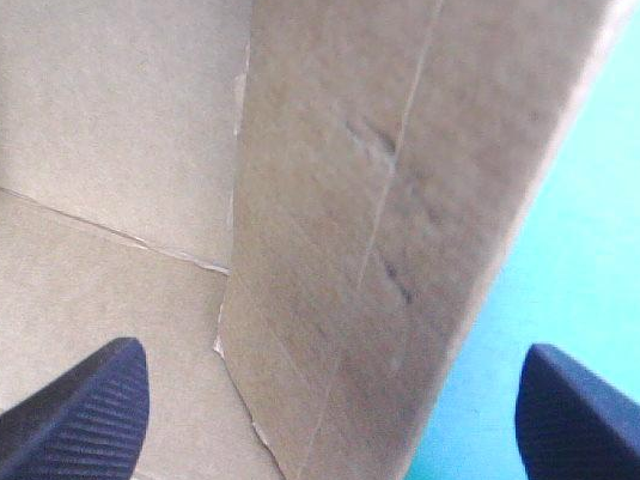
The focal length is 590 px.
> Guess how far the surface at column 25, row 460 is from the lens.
7.8cm.
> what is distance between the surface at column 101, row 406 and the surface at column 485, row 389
19.6cm.
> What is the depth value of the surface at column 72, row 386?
9.7cm.
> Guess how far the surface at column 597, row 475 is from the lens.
9.1cm.
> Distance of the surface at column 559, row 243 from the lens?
25.3cm.
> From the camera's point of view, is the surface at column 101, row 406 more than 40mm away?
Yes.
